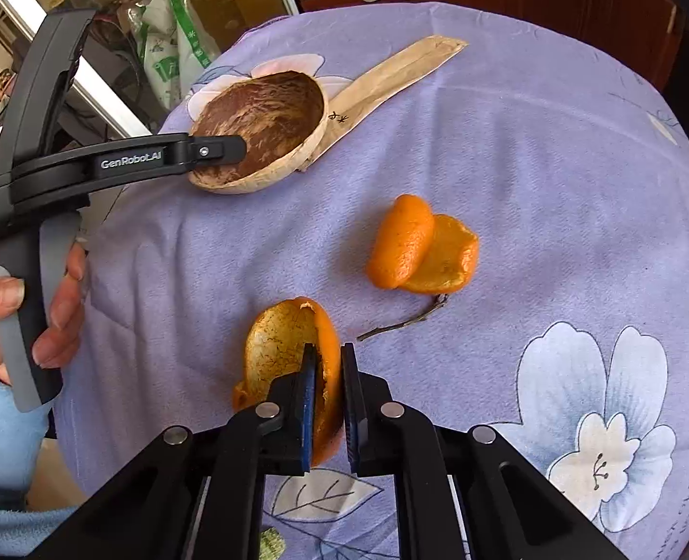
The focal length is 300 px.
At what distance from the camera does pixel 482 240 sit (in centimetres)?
13.6

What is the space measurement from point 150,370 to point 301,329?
108 mm

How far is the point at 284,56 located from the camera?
235mm

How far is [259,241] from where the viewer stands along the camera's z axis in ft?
0.524

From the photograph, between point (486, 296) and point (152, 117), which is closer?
point (486, 296)

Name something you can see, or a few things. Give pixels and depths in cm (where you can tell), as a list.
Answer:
- thin twig (400, 324): 13.0 cm
- small green scrap (269, 548)
- bowl (264, 127): 18.3 cm
- brown paper sleeve (395, 72): 18.8 cm

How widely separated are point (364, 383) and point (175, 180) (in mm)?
210

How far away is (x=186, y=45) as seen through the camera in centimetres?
57.6

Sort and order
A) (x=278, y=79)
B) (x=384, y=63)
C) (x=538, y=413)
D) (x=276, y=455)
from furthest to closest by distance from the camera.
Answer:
(x=384, y=63), (x=278, y=79), (x=538, y=413), (x=276, y=455)

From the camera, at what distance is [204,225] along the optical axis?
0.173m

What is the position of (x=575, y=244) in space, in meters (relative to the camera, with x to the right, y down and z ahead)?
(0.126, -0.019, 0.124)

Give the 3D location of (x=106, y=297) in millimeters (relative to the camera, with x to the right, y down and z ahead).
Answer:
(-181, 13, 172)

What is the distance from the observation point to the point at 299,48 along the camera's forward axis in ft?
0.788

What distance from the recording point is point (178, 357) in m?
0.145

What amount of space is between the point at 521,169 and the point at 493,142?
26mm

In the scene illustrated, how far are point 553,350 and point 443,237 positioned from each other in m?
0.076

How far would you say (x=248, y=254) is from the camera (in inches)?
6.23

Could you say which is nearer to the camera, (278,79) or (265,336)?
(265,336)
